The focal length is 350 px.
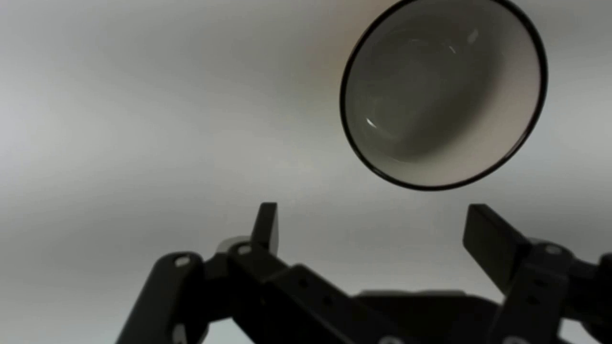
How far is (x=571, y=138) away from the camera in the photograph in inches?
9.81

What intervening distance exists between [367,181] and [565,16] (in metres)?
0.167

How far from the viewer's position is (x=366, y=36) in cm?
16.2

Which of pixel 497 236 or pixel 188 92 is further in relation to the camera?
pixel 188 92

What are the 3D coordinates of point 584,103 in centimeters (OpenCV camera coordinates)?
(19.0, -4.8, 24.1)

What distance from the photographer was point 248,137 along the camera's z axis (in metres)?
0.266

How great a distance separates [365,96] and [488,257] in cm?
14.1

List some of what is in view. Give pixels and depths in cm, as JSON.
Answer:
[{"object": "cup", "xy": [430, 95], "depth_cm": 24.1}]

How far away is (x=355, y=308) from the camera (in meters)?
0.081

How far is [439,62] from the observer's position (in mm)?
232

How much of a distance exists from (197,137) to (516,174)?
24.1 centimetres

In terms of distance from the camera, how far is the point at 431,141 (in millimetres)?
237

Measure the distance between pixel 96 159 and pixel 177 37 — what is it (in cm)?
11.9

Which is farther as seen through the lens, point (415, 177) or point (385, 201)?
point (385, 201)

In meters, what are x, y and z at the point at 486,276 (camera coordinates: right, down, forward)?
(0.146, 0.085, 0.288)

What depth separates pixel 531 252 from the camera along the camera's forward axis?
0.378 feet

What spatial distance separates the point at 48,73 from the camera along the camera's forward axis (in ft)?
0.859

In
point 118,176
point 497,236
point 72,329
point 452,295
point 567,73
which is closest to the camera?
point 452,295
